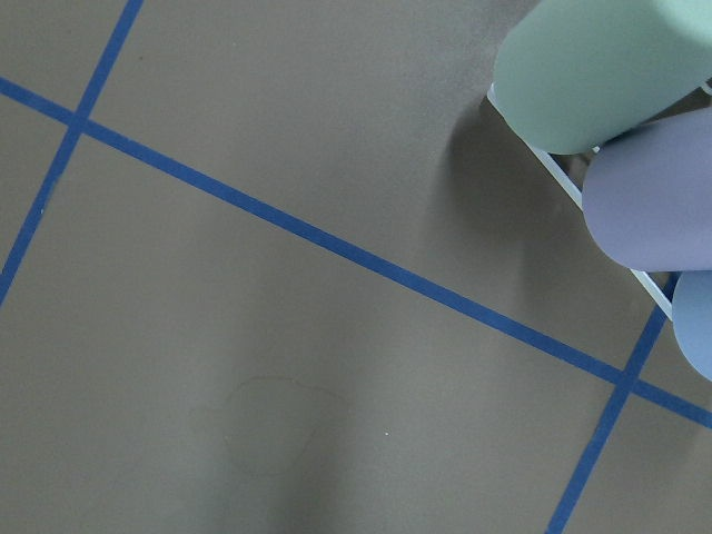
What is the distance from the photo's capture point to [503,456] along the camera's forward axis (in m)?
0.332

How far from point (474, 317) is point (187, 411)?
7.84 inches

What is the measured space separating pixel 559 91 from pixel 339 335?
0.634 ft

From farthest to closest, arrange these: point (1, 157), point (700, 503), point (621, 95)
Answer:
point (1, 157) → point (700, 503) → point (621, 95)

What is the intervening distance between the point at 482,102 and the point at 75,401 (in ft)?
1.098

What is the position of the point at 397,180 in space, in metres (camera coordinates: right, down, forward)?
(0.027, -0.055, 0.335)

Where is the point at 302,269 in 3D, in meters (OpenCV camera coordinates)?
(-0.036, 0.003, 0.338)

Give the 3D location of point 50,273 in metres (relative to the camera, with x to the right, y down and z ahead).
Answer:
(-0.206, 0.005, 0.346)

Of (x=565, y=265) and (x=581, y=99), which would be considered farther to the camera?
(x=565, y=265)

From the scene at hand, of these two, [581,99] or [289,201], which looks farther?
[289,201]

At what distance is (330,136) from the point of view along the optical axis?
33.7cm

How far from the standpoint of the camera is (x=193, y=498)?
0.340 meters

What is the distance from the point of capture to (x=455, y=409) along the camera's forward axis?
0.334 metres

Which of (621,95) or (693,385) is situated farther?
(693,385)

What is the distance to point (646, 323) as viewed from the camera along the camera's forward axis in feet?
1.077

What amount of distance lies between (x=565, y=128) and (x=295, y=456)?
255 millimetres

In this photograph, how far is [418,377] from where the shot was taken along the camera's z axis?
33.5cm

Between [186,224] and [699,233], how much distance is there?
28.6 centimetres

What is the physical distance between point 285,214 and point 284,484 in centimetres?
17.8

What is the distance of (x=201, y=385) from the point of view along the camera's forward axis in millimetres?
341

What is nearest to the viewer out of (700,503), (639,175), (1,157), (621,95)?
(621,95)

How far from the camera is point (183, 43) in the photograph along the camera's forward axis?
1.122 ft

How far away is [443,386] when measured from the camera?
33.4 cm
